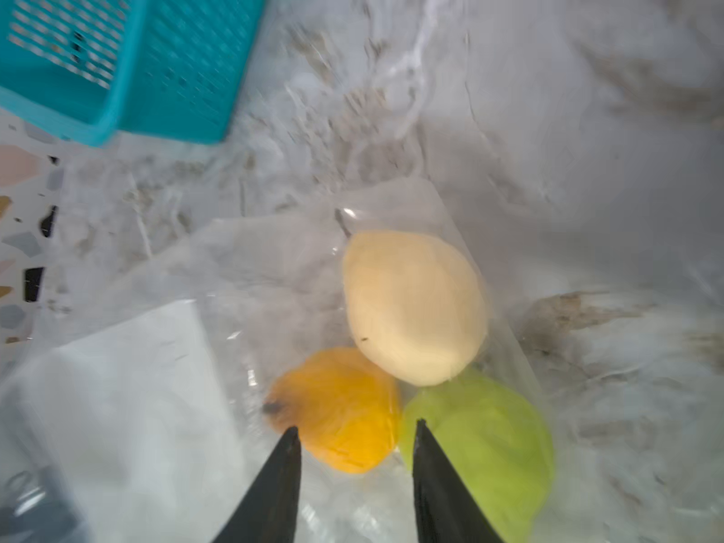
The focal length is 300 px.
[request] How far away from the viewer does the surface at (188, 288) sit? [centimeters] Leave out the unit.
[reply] 30.2
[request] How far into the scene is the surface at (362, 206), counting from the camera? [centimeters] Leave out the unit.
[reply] 22.9
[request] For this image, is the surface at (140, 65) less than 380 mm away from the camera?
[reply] Yes.
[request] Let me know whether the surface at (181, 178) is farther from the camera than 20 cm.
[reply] Yes.
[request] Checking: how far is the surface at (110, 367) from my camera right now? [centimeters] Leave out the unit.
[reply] 34.9
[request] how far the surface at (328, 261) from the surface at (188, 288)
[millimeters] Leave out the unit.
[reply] 162
